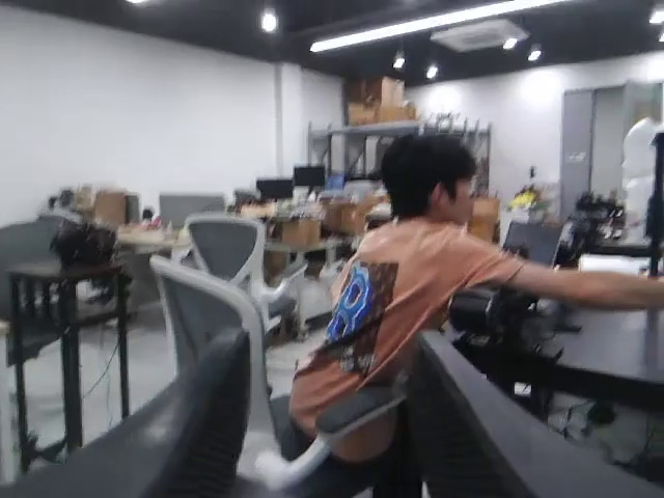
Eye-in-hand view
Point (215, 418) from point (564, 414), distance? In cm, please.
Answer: Approximately 278cm
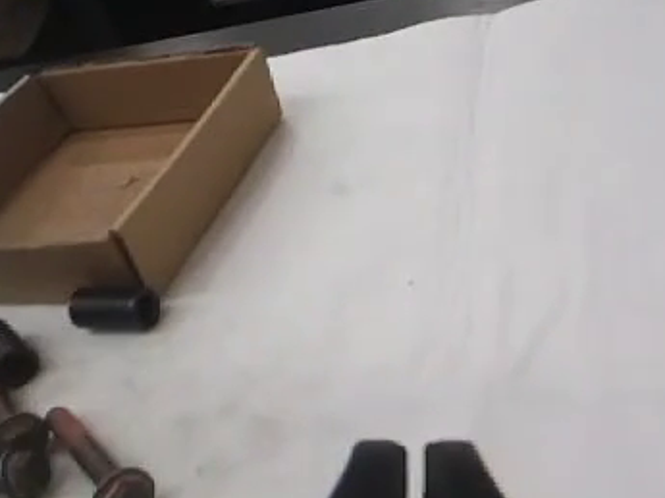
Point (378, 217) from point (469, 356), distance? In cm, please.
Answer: Approximately 10cm
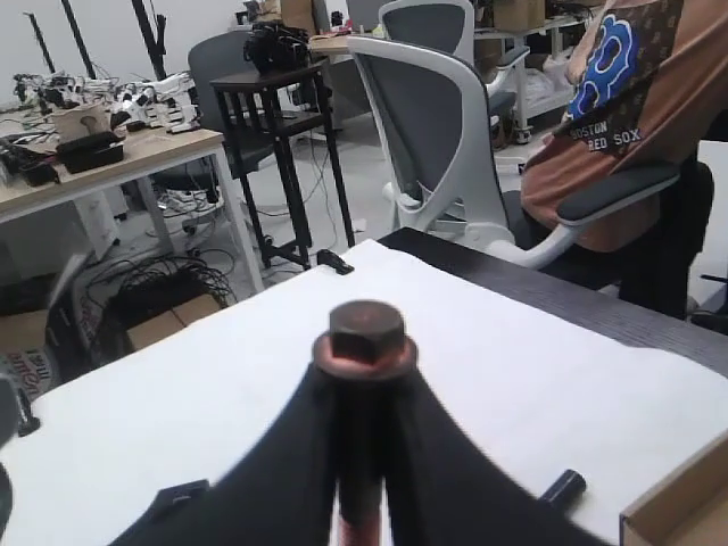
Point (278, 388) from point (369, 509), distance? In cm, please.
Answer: Approximately 47cm
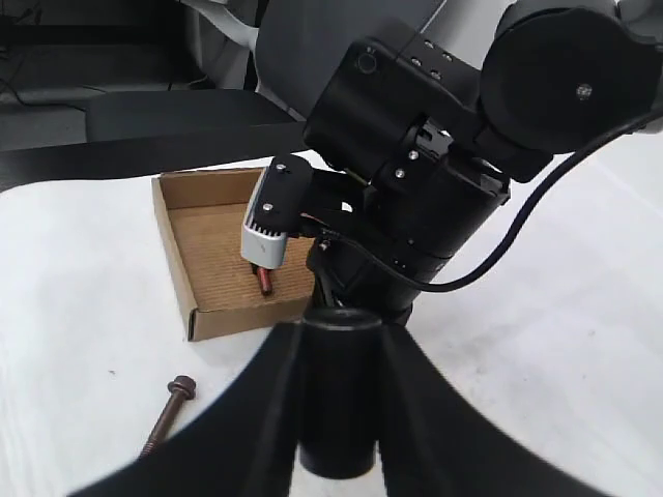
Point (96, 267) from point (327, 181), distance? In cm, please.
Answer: Approximately 23cm
